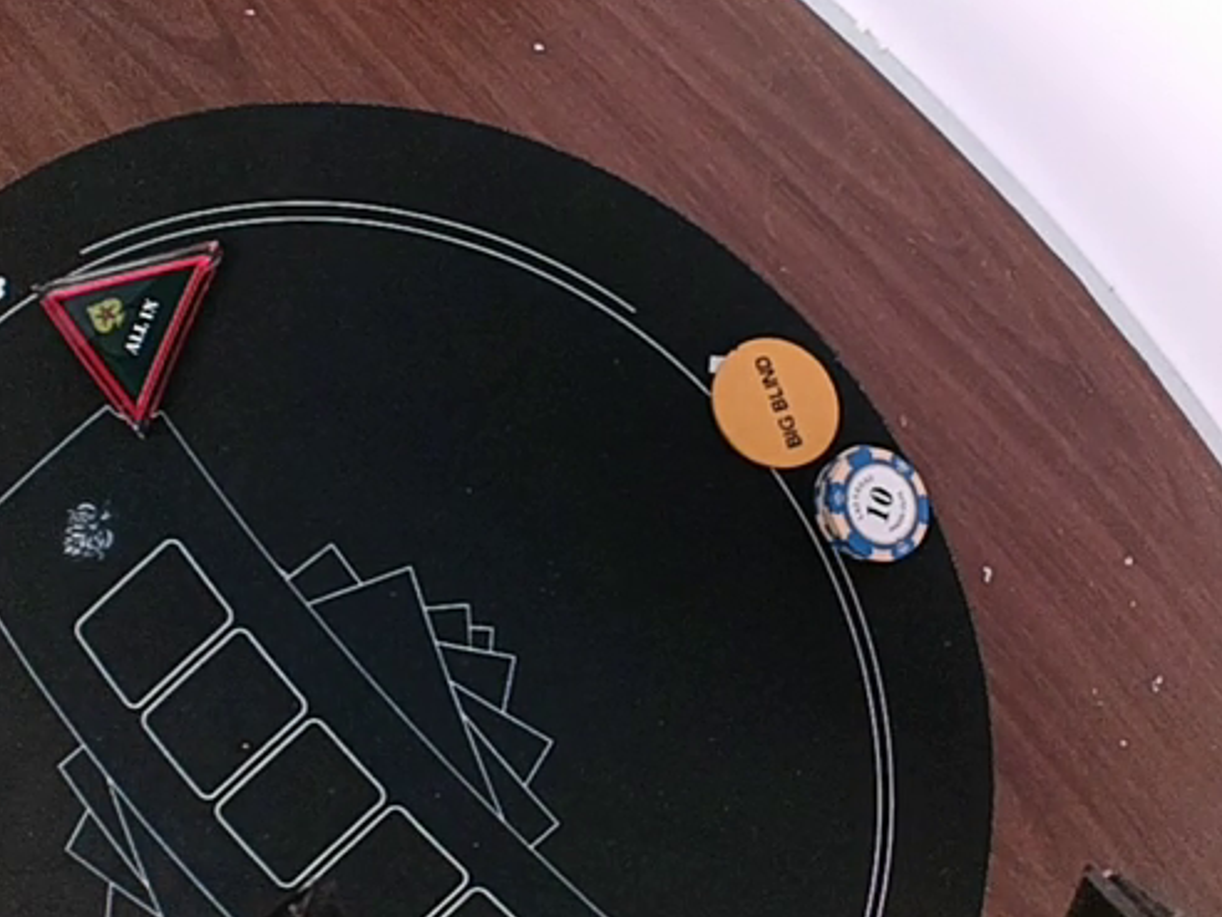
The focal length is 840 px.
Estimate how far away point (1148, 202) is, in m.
0.35
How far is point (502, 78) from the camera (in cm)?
30.0
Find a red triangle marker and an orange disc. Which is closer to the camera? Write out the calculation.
Red triangle marker: at (125, 319), depth ≈ 22.7 cm
Orange disc: at (776, 401), depth ≈ 30.0 cm
Compare the depths: 22.7 < 30.0
Closer: red triangle marker
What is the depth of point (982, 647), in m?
0.31
